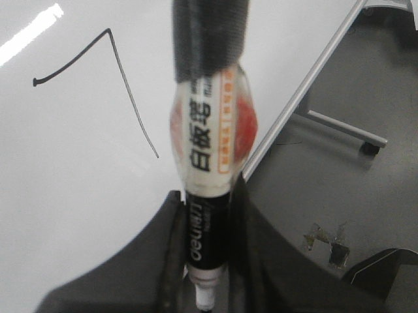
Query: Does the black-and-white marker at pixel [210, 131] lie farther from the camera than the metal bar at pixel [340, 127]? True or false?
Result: False.
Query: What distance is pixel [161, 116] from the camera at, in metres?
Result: 0.360 m.
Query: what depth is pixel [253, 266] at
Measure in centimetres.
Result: 7.5 cm.
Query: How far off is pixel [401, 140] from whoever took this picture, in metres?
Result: 1.162 m.
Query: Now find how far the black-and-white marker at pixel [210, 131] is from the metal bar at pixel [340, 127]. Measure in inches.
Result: 45.3 in.
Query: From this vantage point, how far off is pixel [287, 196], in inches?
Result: 44.6 in.
